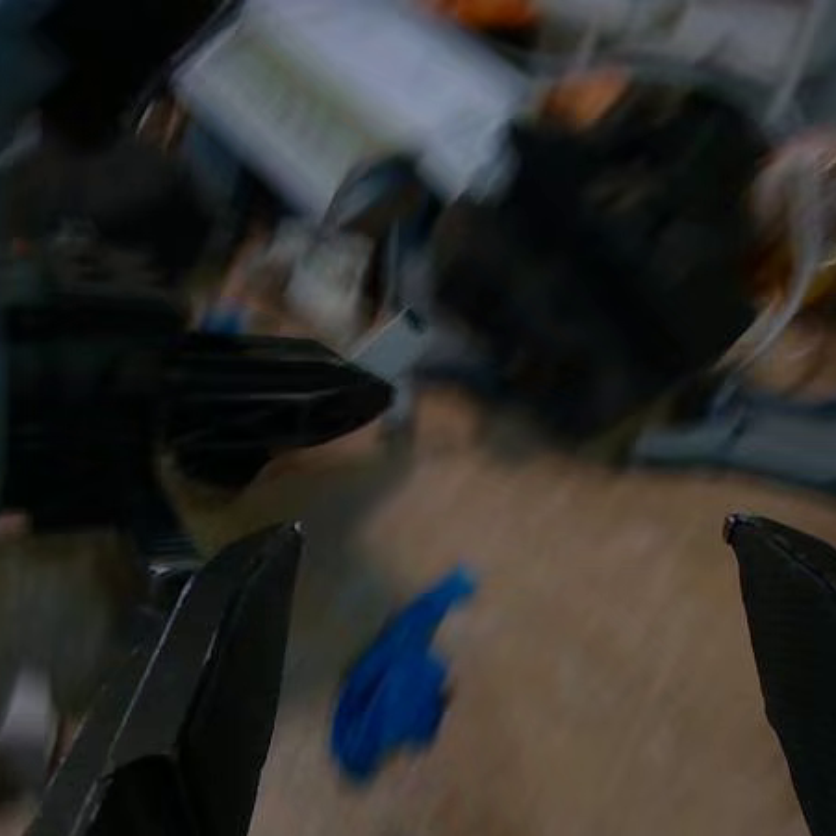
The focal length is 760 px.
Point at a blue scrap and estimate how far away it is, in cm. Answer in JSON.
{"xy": [390, 709], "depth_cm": 17.3}
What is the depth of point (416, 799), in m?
0.157
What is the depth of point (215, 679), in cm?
7.2
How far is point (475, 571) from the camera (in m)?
0.212
